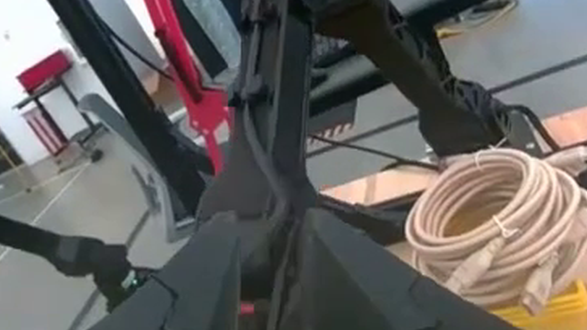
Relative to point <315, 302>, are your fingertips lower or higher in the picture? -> higher
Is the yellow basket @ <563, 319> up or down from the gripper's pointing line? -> down
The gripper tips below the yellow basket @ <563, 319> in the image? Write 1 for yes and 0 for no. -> 0
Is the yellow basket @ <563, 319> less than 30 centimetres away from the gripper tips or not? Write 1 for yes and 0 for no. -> 0
